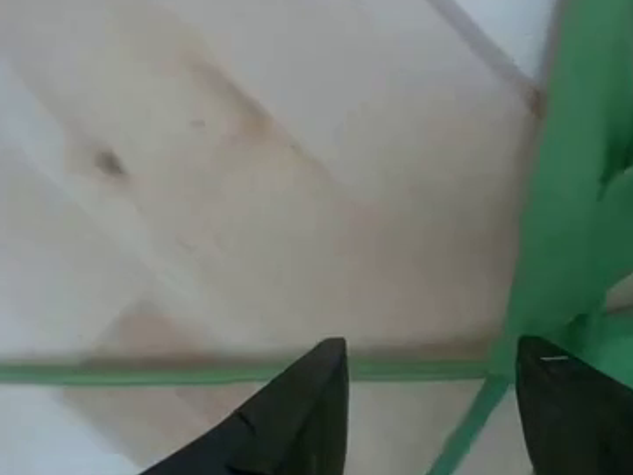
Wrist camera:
**Question:** Tell me the distance between the camera and the spot at 432,300. Answer in millimetres.
**Answer:** 126

**Question:** Kindly provide the distance between the spot at 300,314 and the spot at 214,458. Answer in millimetres.
**Answer:** 72

**Question:** Any idea how far the spot at 544,58 is from the spot at 432,300 (millimetres)?
**Answer:** 56

**Question:** How far does the spot at 51,281 lie from the point of view of this shot (millimetres)?
**Answer:** 145

**Question:** Who's farther from the camera here, the spot at 300,314 or the spot at 214,458?
**Answer:** spot at 300,314

**Question:** how far away is the spot at 542,328 from the camera in this shot
Answer in millimetres.
**Answer:** 116

